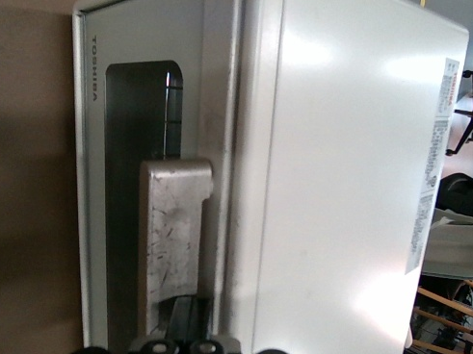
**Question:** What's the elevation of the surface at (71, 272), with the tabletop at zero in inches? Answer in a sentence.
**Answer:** It's 0.0 inches up.

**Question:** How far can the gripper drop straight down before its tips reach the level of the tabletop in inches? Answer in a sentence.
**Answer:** I'd estimate 7.7 inches.

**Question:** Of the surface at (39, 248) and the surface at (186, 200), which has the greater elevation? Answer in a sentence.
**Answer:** The surface at (186, 200) is higher.

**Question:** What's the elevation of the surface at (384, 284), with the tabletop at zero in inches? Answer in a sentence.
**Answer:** It's 8.3 inches up.

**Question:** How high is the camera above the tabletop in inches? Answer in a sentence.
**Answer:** It's 11.9 inches up.

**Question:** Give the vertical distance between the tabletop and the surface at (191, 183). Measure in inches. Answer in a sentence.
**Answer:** Its height is 7.5 inches.

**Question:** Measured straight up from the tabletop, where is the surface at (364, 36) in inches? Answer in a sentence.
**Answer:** It's 8.3 inches up.

